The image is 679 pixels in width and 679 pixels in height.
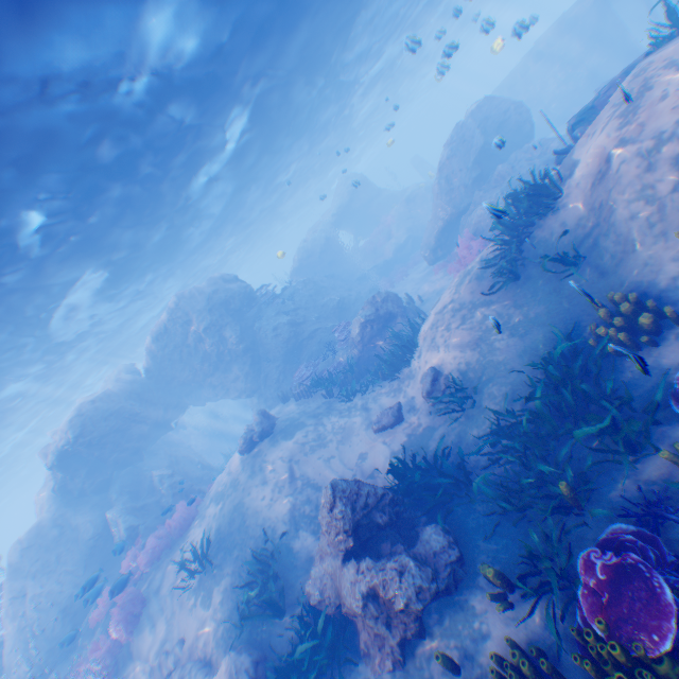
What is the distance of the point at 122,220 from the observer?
47.7ft

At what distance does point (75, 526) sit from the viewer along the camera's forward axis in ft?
49.8

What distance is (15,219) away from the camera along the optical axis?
10016 mm

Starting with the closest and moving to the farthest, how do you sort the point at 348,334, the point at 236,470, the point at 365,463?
the point at 365,463, the point at 236,470, the point at 348,334

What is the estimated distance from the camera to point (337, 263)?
30.6m

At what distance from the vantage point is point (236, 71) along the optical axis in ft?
41.3

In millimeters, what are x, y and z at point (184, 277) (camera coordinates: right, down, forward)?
(-13298, -5310, 29047)

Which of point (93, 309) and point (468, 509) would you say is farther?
point (93, 309)

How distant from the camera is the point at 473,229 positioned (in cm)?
1645

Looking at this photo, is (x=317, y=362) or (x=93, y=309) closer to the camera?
(x=317, y=362)

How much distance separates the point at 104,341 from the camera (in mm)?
25812

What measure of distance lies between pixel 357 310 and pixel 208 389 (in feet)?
36.5

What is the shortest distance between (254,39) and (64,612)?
73.9ft

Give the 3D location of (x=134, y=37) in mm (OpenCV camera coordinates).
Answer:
(-5102, -7501, 8438)

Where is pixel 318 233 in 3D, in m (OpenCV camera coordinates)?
(-1.84, -9.40, 30.23)

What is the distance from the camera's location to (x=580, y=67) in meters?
24.9

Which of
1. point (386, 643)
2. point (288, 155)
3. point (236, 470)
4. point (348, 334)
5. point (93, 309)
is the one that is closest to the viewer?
point (386, 643)

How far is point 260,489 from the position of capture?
1148 centimetres

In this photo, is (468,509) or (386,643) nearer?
(386,643)

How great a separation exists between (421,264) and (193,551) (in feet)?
74.1

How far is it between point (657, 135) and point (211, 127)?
1473 cm

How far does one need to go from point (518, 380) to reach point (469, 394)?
54.9 inches

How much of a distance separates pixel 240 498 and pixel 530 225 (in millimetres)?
12448
